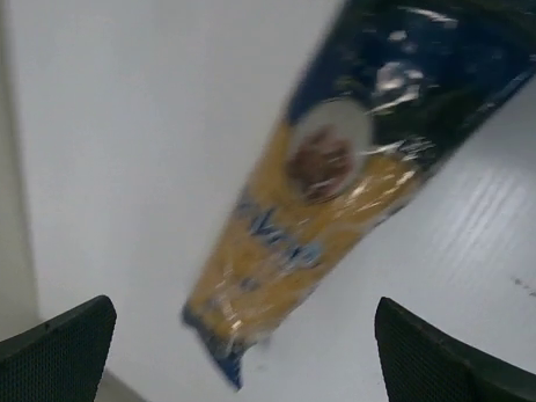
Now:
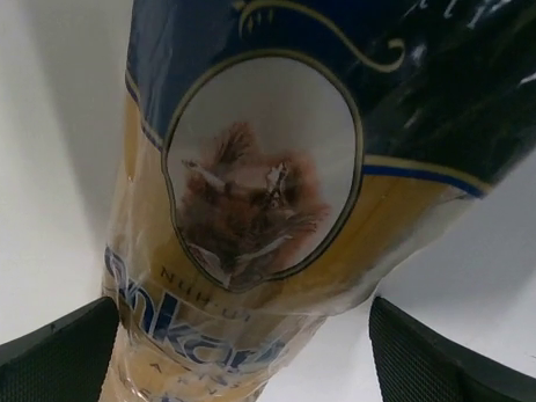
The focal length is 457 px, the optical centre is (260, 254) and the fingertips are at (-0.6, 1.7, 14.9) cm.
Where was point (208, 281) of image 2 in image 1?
[293, 199]
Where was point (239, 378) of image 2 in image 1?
[292, 269]
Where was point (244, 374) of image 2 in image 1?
[295, 268]
